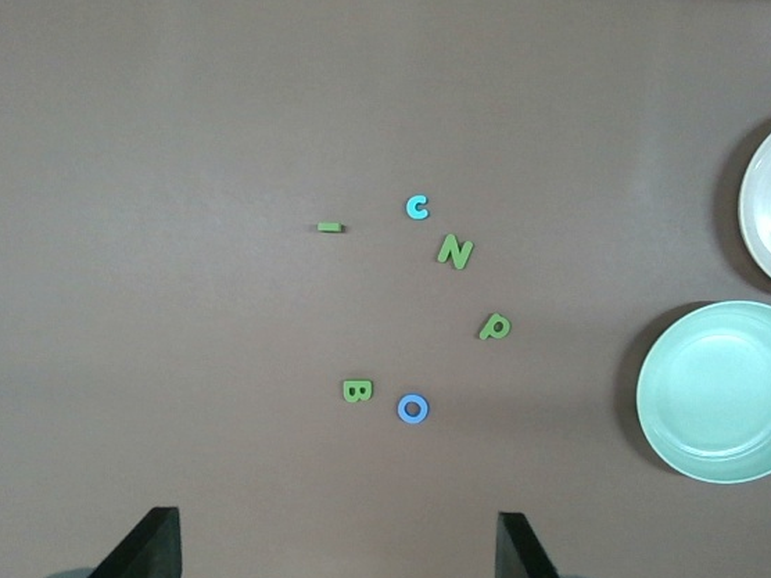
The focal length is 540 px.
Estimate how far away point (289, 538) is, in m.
0.628
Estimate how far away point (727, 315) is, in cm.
56.7
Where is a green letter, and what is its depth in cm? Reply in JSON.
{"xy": [459, 254], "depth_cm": 57.9}
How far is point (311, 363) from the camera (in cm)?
60.4
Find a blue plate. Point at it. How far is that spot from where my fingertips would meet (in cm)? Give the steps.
Where the fingertips would meet: pixel (339, 539), depth ≈ 16.4 cm
Blue plate: pixel (724, 386), depth ≈ 58.3 cm
Forward = object depth − fingertip depth = 58.3 − 16.4 = 41.9 cm
Right of the fingertips ≈ 39.5 cm
Down from the fingertips ≈ -0.7 cm
Distance = √(forward² + right² + down²) = √(41.9² + 39.5² + (-0.7)²) = 57.6 cm
